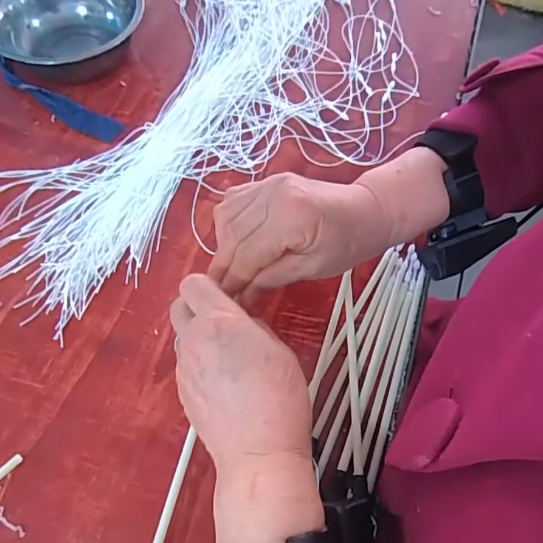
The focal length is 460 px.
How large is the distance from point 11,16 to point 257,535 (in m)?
0.552

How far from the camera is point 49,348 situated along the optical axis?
35.4 centimetres

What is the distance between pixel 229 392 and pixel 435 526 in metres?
0.114

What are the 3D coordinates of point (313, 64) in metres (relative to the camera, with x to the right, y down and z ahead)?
(0.044, -0.222, 0.528)

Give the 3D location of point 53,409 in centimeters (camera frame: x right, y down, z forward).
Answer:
(-16.2, 10.3, 33.0)

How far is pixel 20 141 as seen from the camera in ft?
1.524

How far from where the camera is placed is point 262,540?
0.656ft

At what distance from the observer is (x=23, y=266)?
0.386 meters

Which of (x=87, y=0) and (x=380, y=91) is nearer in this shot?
(x=380, y=91)

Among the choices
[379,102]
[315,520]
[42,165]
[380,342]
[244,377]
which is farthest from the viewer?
[379,102]

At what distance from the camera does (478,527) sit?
0.528 feet

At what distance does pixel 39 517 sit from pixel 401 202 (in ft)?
1.071

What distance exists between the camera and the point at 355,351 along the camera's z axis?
14.13 inches

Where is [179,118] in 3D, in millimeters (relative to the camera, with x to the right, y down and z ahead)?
(-90, -146, 458)

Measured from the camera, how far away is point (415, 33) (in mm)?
561

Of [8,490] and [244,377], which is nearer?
[244,377]

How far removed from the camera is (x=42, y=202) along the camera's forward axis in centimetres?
42.4

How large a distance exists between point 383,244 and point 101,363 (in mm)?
231

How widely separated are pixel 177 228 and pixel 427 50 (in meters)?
0.353

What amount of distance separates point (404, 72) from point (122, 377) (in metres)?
0.432

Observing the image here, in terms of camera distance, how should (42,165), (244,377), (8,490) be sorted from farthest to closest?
(42,165)
(8,490)
(244,377)

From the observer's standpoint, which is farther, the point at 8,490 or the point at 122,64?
the point at 122,64

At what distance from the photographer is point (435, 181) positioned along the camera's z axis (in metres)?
0.331
